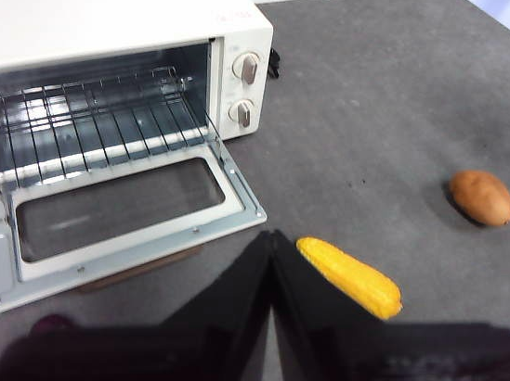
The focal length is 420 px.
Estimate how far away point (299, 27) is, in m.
0.896
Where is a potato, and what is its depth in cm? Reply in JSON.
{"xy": [482, 197], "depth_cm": 57.1}
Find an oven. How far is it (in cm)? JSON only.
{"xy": [105, 2], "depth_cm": 47.1}
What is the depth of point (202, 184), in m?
0.581
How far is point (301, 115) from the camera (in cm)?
70.4
